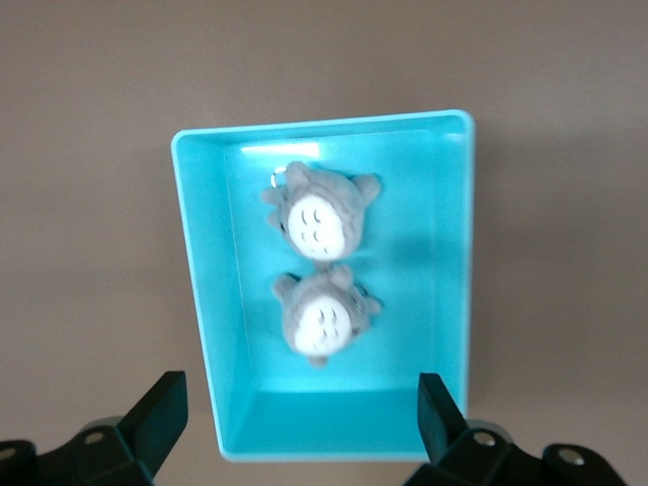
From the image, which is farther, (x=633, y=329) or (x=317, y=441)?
(x=633, y=329)

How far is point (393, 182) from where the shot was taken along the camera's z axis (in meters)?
0.415

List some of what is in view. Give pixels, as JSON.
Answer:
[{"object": "container", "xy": [190, 263]}]

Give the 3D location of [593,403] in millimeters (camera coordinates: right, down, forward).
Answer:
(317, 186, 462)

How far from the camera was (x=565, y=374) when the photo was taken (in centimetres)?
45.5

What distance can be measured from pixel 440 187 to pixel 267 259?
0.663 ft

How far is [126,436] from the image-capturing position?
11.3 cm

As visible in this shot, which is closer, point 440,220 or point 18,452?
point 18,452

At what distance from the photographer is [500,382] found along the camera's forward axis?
464 millimetres

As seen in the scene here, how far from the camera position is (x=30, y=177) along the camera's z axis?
0.437 metres

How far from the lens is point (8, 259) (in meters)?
0.464

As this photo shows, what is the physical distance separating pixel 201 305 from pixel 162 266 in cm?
12.3

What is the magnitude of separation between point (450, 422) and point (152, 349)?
0.452 m

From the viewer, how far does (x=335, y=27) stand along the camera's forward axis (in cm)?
38.1

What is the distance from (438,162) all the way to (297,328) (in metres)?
0.216

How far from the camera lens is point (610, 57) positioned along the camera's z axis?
0.372 metres

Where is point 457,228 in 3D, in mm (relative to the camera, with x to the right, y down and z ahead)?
(116, -17, 349)
